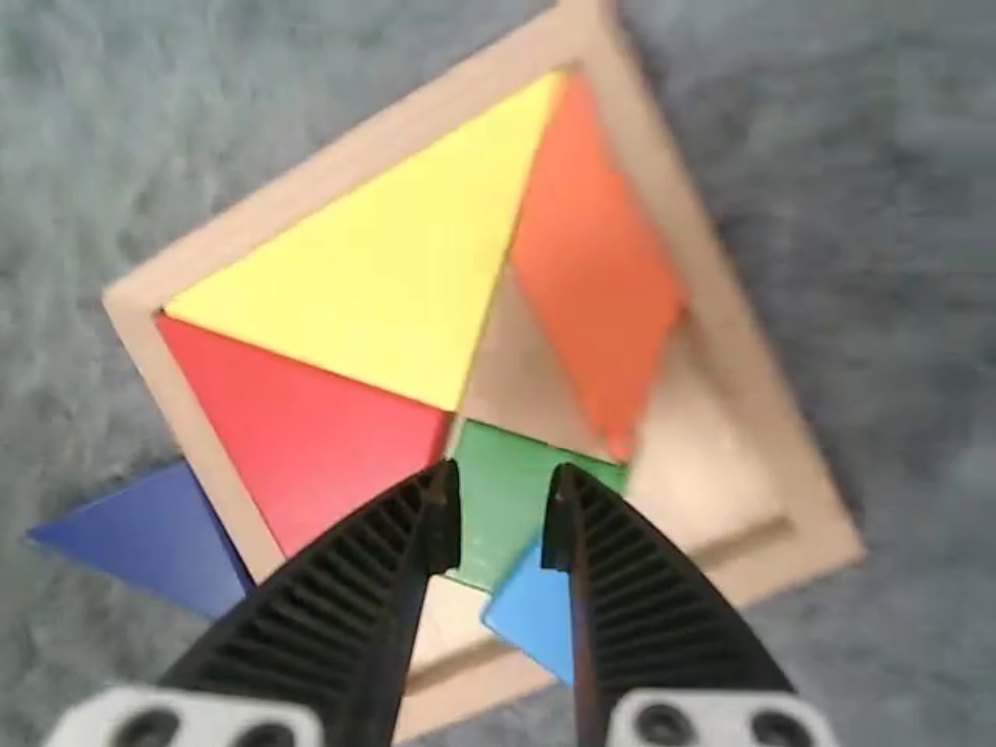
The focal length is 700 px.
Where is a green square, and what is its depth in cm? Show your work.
Location: (506, 467)
Endpoints: (507, 573), (545, 446)
Size in pixels = sqrt((545 - 507)^2 + (573 - 446)^2) = 133 px
Physical size: about 3.1 cm
Distance from the camera = focal length * physical size / size in pixels = 700 * 3.1 / 133 = 16.3 cm
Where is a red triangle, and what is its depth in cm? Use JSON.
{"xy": [316, 439], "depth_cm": 16.2}
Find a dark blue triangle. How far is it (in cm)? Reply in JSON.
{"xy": [153, 533], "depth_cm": 17.3}
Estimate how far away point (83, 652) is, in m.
0.191
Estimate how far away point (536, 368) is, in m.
0.152
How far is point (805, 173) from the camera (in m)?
0.140
